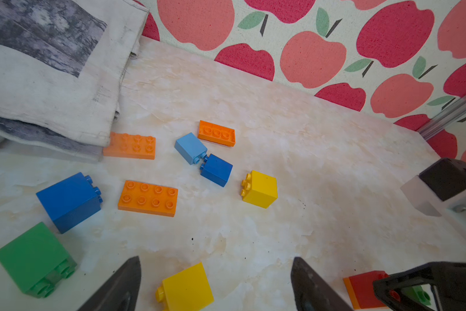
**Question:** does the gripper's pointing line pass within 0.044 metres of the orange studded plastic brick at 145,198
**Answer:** no

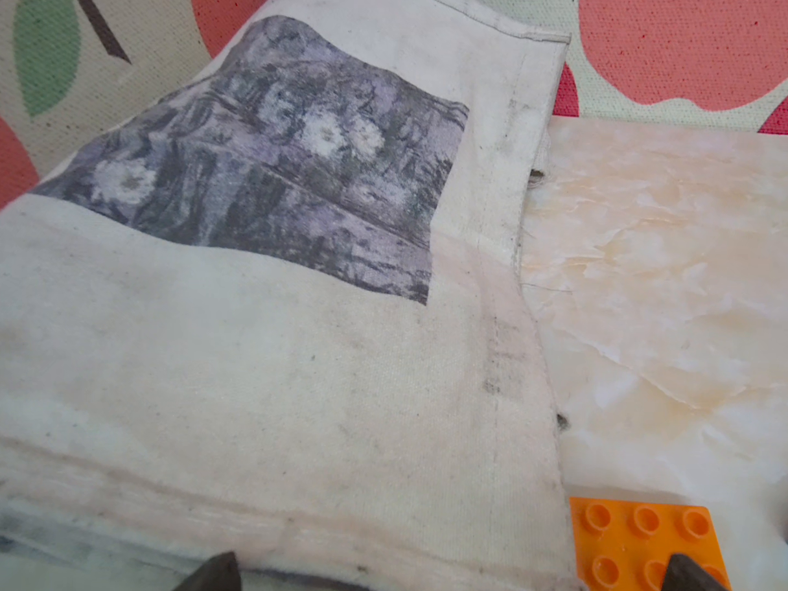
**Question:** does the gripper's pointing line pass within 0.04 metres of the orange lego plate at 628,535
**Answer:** no

